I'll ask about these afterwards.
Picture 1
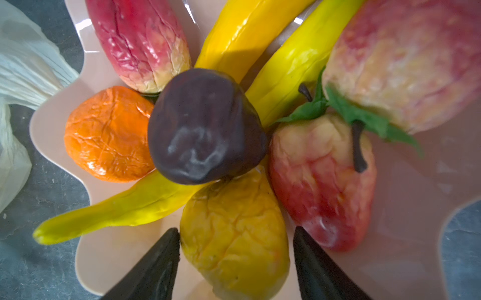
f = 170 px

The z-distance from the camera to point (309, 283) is 0.07 meters.
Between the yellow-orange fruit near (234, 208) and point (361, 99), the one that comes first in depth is point (361, 99).
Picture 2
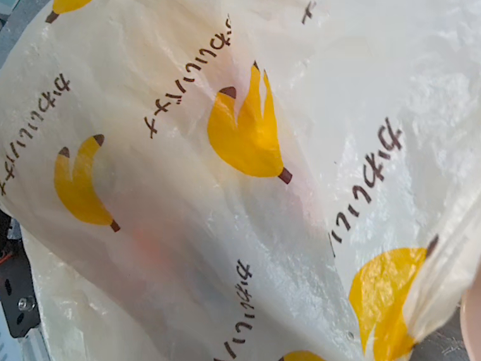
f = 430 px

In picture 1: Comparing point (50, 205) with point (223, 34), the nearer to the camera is point (223, 34).
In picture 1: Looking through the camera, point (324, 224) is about 0.08 meters away.
